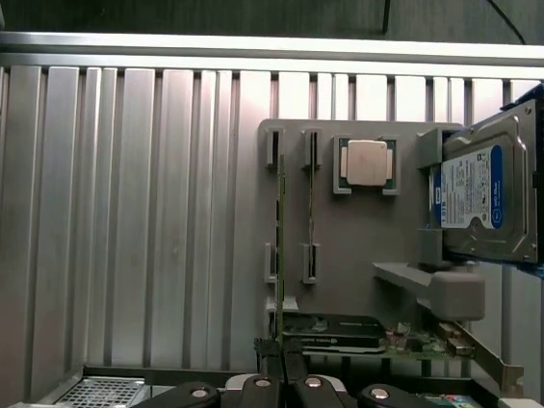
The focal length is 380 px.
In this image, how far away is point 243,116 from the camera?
1.265 ft

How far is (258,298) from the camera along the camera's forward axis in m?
0.371

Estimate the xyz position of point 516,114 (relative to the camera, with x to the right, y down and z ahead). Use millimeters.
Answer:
(161, -59, 252)

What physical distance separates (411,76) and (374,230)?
0.542ft

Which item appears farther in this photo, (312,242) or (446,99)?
(446,99)

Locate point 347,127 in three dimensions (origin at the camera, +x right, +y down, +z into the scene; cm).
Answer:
(7.5, -7.7, 38.3)

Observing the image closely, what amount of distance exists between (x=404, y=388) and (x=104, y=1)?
4.590ft

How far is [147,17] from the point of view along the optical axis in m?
1.239

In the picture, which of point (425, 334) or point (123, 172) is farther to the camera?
point (123, 172)

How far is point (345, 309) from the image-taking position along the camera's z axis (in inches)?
14.58

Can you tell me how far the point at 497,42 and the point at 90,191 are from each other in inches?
55.76

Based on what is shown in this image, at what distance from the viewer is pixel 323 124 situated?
0.383 m

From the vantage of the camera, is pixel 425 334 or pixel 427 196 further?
pixel 427 196

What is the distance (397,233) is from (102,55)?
0.351m

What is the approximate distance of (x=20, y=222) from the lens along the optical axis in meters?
0.373

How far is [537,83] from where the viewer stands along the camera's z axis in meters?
0.397

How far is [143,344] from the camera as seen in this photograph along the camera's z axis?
36.9cm

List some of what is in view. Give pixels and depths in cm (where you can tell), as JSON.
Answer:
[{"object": "ram", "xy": [281, 243]}, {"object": "blue-labelled hard drive", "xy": [488, 200], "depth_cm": 27.8}, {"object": "silver processor", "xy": [369, 162], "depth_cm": 36.6}]
